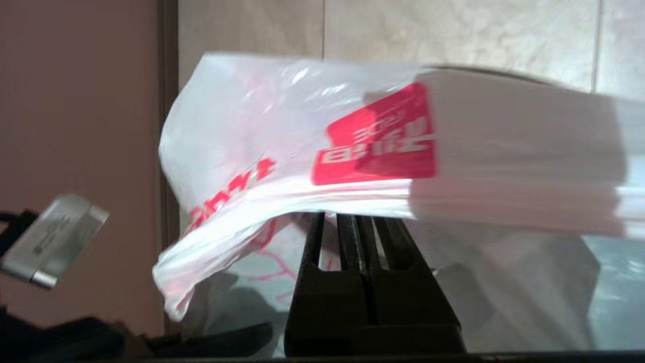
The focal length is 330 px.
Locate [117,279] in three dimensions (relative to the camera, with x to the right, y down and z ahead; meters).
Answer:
(-0.337, 0.158, 0.534)

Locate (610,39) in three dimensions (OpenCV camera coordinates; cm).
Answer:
(27.5, -13.6, 30.6)

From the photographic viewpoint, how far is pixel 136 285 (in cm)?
56.5

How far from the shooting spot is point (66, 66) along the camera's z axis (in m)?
0.45

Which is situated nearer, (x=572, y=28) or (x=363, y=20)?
(x=572, y=28)

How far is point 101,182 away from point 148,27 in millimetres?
268

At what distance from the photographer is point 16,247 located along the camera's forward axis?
0.488 feet

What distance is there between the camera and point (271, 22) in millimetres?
487

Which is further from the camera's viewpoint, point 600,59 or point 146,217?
point 146,217

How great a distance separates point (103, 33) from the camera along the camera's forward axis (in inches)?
19.09

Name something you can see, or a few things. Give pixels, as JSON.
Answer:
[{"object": "red square logo", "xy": [375, 136]}]

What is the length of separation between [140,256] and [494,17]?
630mm

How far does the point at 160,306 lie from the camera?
0.61 m

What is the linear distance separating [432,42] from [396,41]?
4.4 centimetres

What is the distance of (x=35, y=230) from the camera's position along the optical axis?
0.15 meters

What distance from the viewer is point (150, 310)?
59.2 cm

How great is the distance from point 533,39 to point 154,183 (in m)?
0.59

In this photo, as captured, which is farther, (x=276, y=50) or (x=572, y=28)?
(x=276, y=50)
